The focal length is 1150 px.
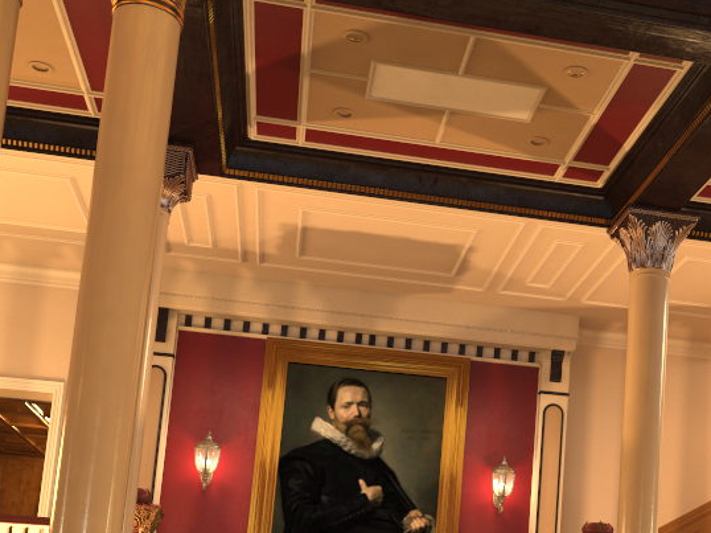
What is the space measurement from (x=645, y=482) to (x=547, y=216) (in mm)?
2616

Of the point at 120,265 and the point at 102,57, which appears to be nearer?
the point at 120,265

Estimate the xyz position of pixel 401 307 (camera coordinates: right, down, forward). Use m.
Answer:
(0.57, 0.50, 14.38)

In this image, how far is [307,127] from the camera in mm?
9916

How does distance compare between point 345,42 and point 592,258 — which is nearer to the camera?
point 345,42

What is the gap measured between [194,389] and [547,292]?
439 centimetres

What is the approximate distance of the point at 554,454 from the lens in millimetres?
14226

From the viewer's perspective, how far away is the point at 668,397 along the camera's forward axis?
49.0 ft

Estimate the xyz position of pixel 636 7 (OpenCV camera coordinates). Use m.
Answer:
(1.70, -1.57, 7.26)

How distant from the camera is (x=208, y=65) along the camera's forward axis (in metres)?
8.51

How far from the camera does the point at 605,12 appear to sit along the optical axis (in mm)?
7265

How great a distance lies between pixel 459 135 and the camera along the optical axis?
9.79 meters

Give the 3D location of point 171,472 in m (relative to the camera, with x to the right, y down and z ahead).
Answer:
(-2.15, 2.45, 13.94)

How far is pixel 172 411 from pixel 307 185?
4822 mm

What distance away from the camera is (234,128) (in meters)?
10.0

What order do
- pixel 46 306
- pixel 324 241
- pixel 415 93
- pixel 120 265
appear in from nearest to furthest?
pixel 120 265, pixel 415 93, pixel 324 241, pixel 46 306

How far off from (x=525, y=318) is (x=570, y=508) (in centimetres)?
253

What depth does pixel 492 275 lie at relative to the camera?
13.3 metres

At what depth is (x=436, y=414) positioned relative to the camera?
47.1 ft

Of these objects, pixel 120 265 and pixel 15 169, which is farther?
pixel 15 169

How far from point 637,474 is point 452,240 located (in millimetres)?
3905

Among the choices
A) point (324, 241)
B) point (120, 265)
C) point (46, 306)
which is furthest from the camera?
point (46, 306)

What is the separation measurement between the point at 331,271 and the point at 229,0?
5.91 metres
